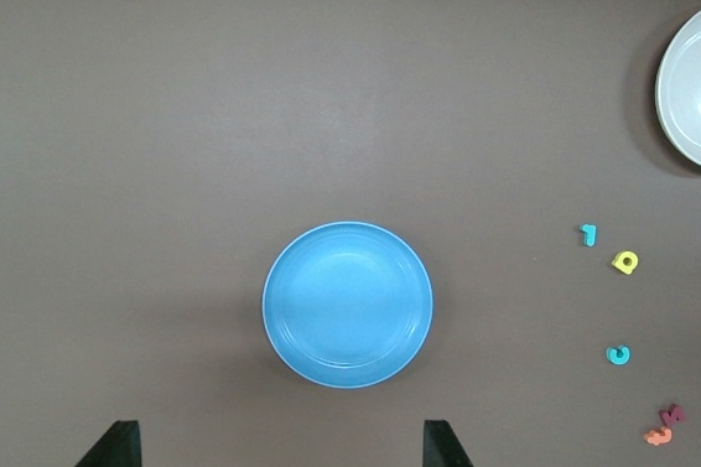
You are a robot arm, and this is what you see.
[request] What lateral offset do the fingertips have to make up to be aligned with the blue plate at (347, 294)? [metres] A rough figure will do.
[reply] right by 0.05 m
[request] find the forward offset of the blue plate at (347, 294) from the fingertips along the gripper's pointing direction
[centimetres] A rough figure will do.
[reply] 41 cm
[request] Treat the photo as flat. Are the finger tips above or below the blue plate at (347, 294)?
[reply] below
